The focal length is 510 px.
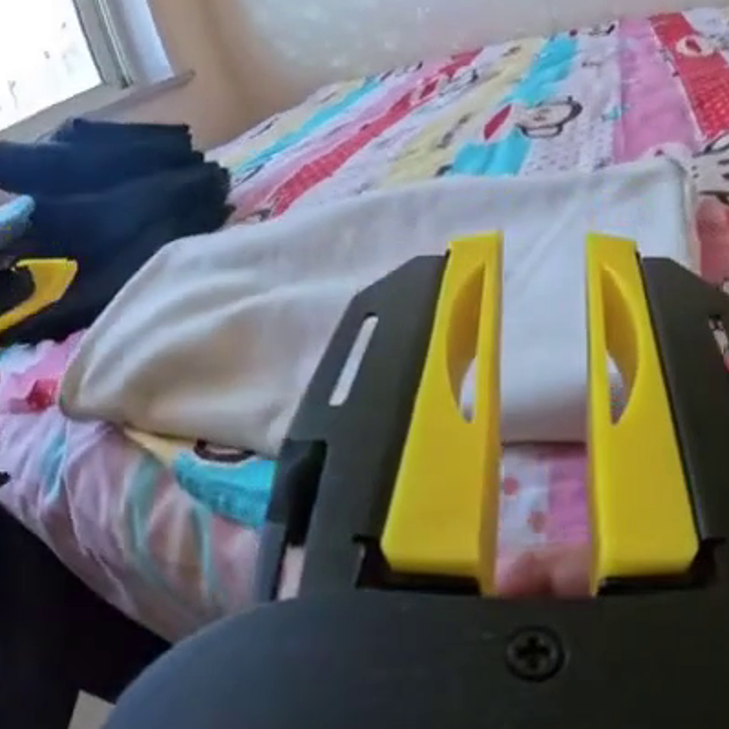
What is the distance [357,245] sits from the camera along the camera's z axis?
436 mm

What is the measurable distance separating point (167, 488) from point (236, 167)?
101.2 cm

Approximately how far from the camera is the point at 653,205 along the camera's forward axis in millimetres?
300

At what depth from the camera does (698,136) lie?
468mm

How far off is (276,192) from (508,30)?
1109 millimetres

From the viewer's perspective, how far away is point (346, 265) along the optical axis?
16.70 inches

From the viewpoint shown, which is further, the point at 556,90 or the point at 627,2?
the point at 627,2

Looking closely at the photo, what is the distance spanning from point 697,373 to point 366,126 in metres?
1.113

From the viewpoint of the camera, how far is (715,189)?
1.219ft

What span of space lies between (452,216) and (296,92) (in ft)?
5.702

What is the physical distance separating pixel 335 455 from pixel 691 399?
0.184 ft

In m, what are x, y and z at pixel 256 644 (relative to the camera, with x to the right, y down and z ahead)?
(-0.014, 0.032, 0.057)

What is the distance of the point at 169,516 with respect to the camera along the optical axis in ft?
1.088

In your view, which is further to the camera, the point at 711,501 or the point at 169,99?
the point at 169,99

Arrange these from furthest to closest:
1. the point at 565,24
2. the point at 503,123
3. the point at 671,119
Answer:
the point at 565,24, the point at 503,123, the point at 671,119

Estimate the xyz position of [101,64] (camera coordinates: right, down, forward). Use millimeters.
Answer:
(-1046, -999, 1625)

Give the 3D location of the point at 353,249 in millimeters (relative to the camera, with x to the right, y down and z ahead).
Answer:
(-11, -96, 435)

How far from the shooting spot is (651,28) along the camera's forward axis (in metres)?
1.030

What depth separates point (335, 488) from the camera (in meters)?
0.076

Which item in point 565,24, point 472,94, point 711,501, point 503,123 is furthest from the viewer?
point 565,24

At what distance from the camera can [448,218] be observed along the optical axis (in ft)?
1.331

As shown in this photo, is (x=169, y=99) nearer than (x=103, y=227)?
No

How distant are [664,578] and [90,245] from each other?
807mm
